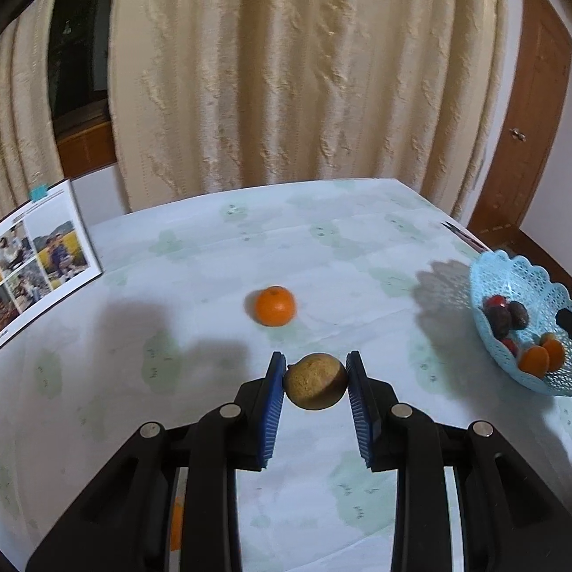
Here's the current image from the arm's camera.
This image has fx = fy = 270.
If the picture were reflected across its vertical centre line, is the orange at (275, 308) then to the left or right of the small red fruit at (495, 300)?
right
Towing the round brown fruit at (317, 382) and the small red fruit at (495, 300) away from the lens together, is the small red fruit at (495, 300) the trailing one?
no
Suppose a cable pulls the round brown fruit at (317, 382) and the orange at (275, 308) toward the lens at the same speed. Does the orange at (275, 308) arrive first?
no
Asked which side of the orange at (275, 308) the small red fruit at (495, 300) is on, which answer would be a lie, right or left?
left
